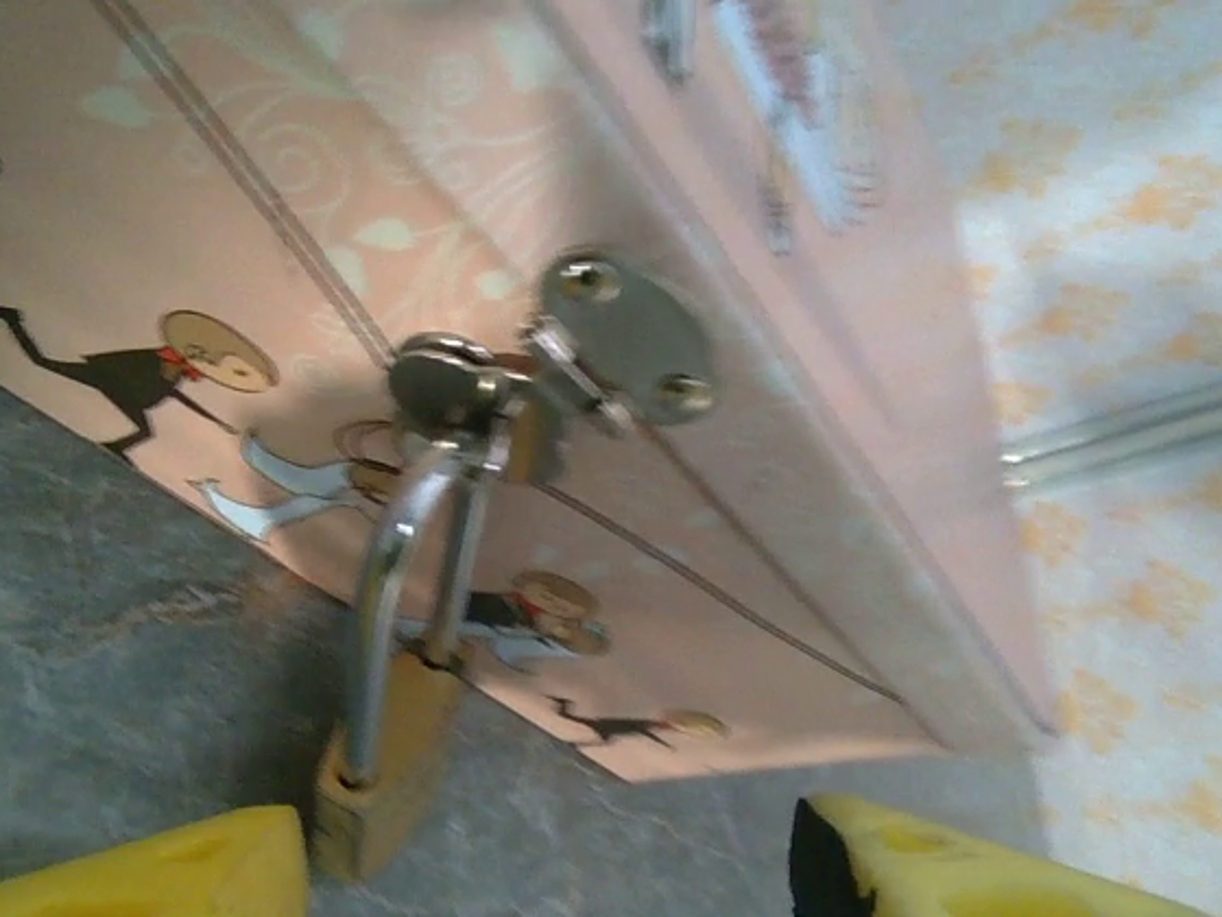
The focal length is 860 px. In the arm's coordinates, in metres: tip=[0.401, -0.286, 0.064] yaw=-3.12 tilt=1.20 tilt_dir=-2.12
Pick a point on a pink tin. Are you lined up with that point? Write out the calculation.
Pink tin: pixel (509, 177)
Where the gripper would land if lowered vertically: (361, 858)
Error right in the picture ≈ -0.042 m (measured in the arm's xy plane; from this camera angle, the point appears right of the landing spot)
Error up in the picture ≈ 0.046 m
Picture right, in the arm's axes = (cos(yaw), sin(yaw)) = (cos(-3.12), sin(-3.12)) = (-1.000, -0.022)
Picture up, in the arm's axes = (-sin(yaw), cos(yaw)) = (0.022, -1.000)
Move = error right · picture right + error up · picture up = -0.042 · (-1.000, -0.022) + 0.046 · (0.022, -1.000) = (0.043, -0.045) m
Goal = tip + move = (0.401, -0.286) + (0.043, -0.045) = (0.444, -0.331) m
Distance to move = √(0.043² + (-0.045)²) = 0.062 m
Lined up (within 0.02 m)? 0.062 ≥ 0.02, so no
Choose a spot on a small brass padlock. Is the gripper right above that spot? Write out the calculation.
Small brass padlock: pixel (380, 765)
Where the gripper would land if lowered vertically: (361, 858)
Error right in the picture ≈ -0.004 m
Error up in the picture ≈ 0.010 m
Picture right, in the arm's axes = (cos(yaw), sin(yaw)) = (cos(-3.12), sin(-3.12)) = (-1.000, -0.022)
Picture up, in the arm's axes = (-sin(yaw), cos(yaw)) = (0.022, -1.000)
Move = error right · picture right + error up · picture up = -0.004 · (-1.000, -0.022) + 0.010 · (0.022, -1.000) = (0.004, -0.010) m
Goal = tip + move = (0.401, -0.286) + (0.004, -0.010) = (0.405, -0.296) m
Distance to move = √(0.004² + (-0.010)²) = 0.011 m
Lined up (within 0.02 m)? 0.011 < 0.02, so yes
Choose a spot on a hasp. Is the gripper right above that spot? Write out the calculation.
Hasp: pixel (509, 394)
Where the gripper would land if lowered vertically: (361, 858)
Error right in the picture ≈ -0.024 m (measured in the arm's xy plane; from this camera angle, the point appears right of the landing spot)
Error up in the picture ≈ 0.040 m
Picture right, in the arm's axes = (cos(yaw), sin(yaw)) = (cos(-3.12), sin(-3.12)) = (-1.000, -0.022)
Picture up, in the arm's axes = (-sin(yaw), cos(yaw)) = (0.022, -1.000)
Move = error right · picture right + error up · picture up = -0.024 · (-1.000, -0.022) + 0.040 · (0.022, -1.000) = (0.025, -0.039) m
Goal = tip + move = (0.401, -0.286) + (0.025, -0.039) = (0.426, -0.325) m
Distance to move = √(0.025² + (-0.039)²) = 0.046 m
Lined up (within 0.02 m)? 0.046 ≥ 0.02, so no
